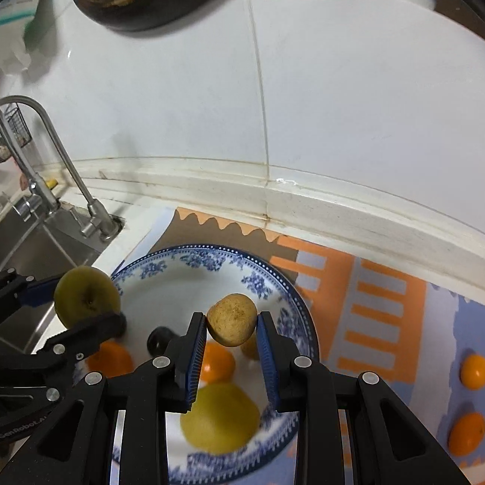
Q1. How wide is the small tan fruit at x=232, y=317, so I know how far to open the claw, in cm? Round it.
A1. The real-world width of the small tan fruit at x=232, y=317 is close to 3 centimeters.

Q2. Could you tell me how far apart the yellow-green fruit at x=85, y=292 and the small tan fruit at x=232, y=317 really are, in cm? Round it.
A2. The distance of the yellow-green fruit at x=85, y=292 from the small tan fruit at x=232, y=317 is about 10 centimeters.

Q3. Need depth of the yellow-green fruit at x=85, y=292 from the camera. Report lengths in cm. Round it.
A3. Looking through the camera, the yellow-green fruit at x=85, y=292 is about 13 centimeters away.

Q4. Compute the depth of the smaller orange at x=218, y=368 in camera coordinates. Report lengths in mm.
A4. From the lens, the smaller orange at x=218, y=368 is about 140 millimeters away.

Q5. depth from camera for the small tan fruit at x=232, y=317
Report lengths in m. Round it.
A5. Seen from the camera, the small tan fruit at x=232, y=317 lies at a depth of 0.11 meters.

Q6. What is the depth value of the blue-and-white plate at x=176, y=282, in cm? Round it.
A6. From where the picture was taken, the blue-and-white plate at x=176, y=282 is about 21 centimeters away.

